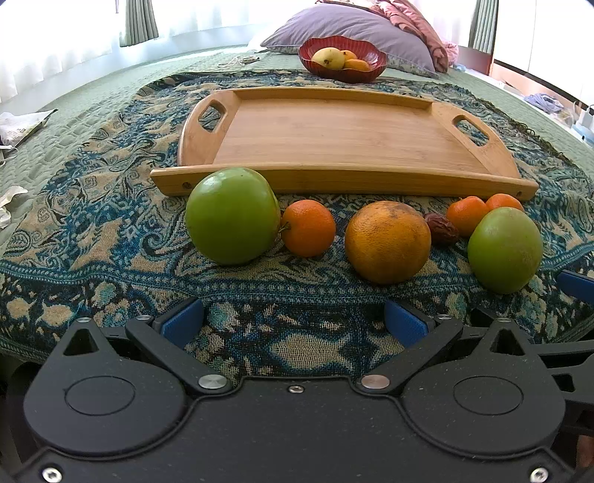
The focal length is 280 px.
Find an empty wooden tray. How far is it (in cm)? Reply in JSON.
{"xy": [334, 138], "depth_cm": 28.2}
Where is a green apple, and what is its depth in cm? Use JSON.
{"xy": [232, 216], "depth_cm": 13.9}
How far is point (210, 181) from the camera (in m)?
0.145
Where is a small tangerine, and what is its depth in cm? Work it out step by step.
Location: (308, 229)
Edge pixels: (308, 199), (308, 257)
Size in the image = 257 − 199 = 58 px
True size ≈ 3.4 cm
Distance = focal length × true size / size in the image = 280 × 3.4 / 58 = 16.4 cm
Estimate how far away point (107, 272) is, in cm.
15.2
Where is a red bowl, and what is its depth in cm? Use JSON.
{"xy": [343, 63], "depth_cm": 53.2}
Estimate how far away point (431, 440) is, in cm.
3.8
